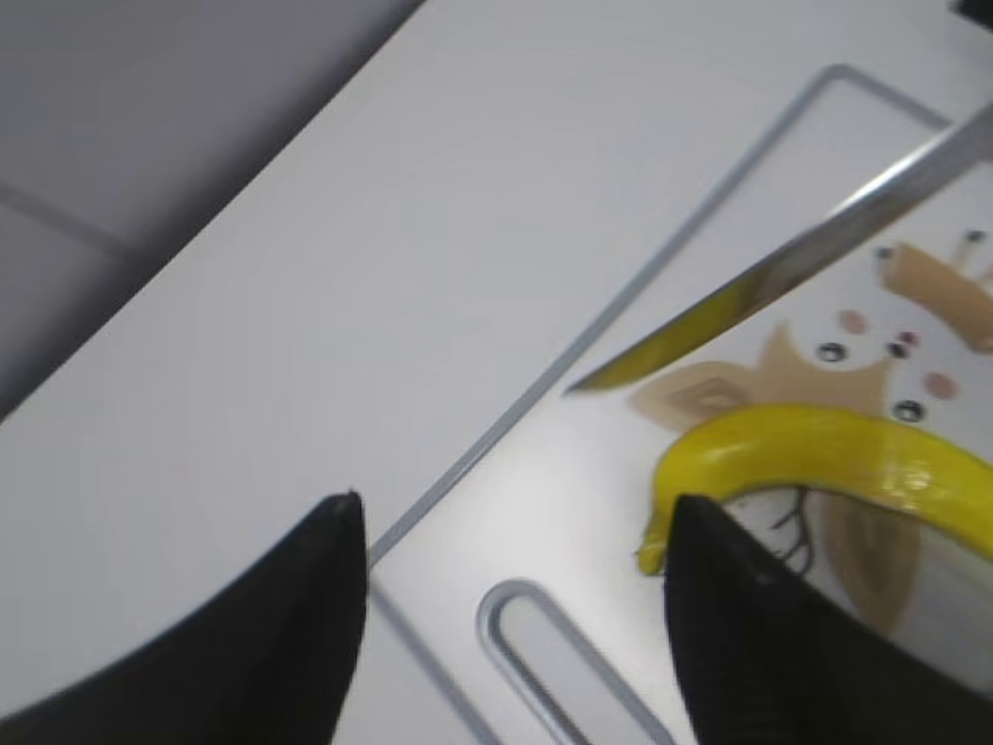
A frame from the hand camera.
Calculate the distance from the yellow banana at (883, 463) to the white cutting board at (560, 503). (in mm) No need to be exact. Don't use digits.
One hundred thirty-nine millimetres

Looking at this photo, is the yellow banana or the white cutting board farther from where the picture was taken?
The white cutting board

